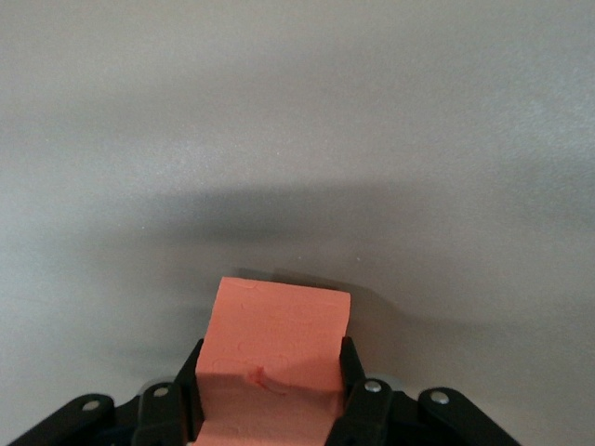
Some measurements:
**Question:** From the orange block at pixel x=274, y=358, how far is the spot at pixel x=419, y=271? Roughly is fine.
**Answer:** About 81 mm

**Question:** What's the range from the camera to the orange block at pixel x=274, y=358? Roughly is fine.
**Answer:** About 140 mm

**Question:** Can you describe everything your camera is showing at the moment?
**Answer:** An orange block sits between the two black fingers of my gripper at the bottom of the view. Behind it is a plain, greyish surface with soft shadows and a few faint specks. Nothing else stands out in the scene.

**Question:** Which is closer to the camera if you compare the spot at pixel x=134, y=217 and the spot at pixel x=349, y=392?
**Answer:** The spot at pixel x=349, y=392

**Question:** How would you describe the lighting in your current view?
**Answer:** Dim and soft, with diffuse shadows

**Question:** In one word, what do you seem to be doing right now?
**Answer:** Grasping

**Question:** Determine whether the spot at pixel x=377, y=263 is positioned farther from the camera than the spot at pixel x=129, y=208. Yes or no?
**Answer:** No

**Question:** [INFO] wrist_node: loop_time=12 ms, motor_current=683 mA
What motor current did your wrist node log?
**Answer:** The logged motor current was 683 mA.

